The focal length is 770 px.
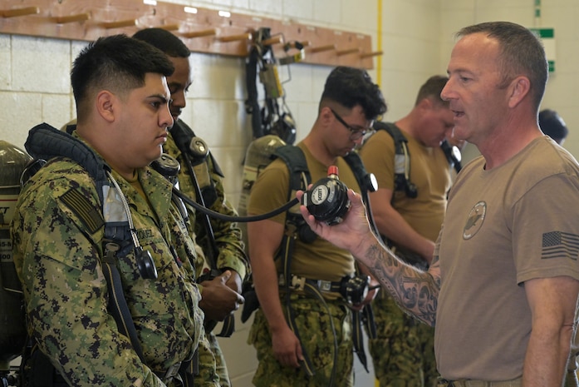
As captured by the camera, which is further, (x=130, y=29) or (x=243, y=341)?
(x=243, y=341)

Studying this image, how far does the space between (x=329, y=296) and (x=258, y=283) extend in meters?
0.31

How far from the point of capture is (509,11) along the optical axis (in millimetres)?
6219

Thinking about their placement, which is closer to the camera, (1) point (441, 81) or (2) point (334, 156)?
(2) point (334, 156)

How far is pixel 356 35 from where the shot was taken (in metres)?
5.16

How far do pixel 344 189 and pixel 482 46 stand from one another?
0.52 metres

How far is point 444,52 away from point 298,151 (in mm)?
3421

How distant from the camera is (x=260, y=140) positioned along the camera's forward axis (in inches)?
144

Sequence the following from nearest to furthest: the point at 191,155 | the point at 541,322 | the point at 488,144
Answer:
the point at 541,322 < the point at 488,144 < the point at 191,155

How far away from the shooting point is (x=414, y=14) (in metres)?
5.90

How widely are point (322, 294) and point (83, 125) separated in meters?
1.43

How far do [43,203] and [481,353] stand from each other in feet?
3.74

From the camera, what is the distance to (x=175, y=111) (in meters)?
2.69

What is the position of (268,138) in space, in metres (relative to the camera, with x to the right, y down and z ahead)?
(-0.10, -0.26, 3.64)

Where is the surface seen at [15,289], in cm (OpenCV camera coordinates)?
(-73, 25, 206)

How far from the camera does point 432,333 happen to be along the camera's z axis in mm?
3869

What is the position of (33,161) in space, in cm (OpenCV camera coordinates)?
(-69, -9, 209)

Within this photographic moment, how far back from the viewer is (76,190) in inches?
74.4

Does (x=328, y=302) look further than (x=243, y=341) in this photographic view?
No

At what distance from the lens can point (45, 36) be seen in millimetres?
3094

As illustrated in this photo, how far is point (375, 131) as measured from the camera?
4016 millimetres

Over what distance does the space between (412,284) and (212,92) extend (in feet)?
6.80

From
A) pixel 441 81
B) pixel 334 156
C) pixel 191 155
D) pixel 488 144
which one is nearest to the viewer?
pixel 488 144
